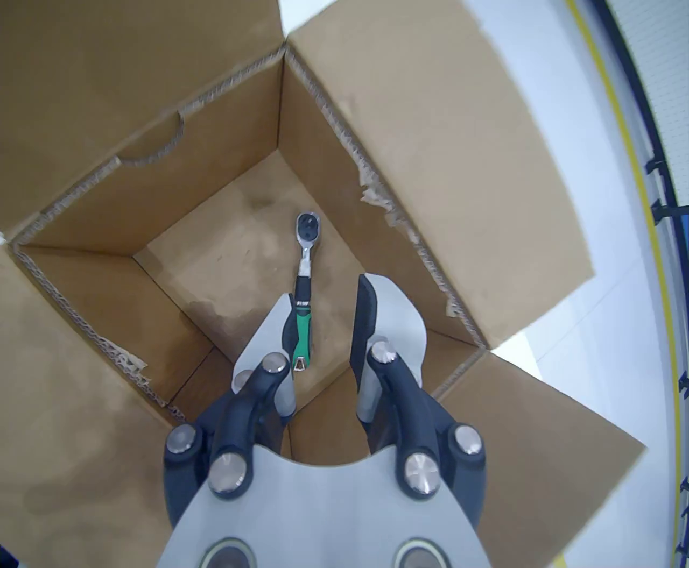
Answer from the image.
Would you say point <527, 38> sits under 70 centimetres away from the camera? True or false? false
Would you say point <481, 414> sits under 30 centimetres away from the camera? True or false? true
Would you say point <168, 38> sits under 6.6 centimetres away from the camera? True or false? false
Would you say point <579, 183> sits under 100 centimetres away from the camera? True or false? false
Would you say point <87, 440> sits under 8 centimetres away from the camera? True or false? false
